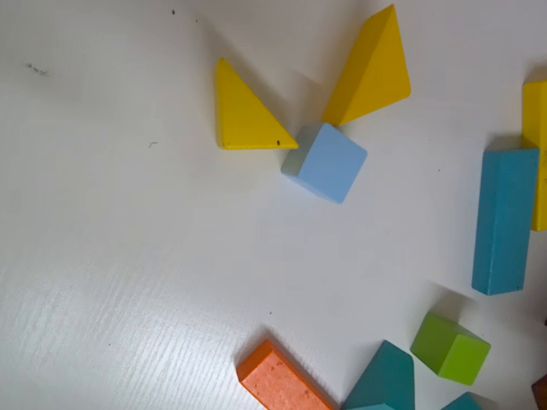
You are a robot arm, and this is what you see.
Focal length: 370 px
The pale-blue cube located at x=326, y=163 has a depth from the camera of seven inches.
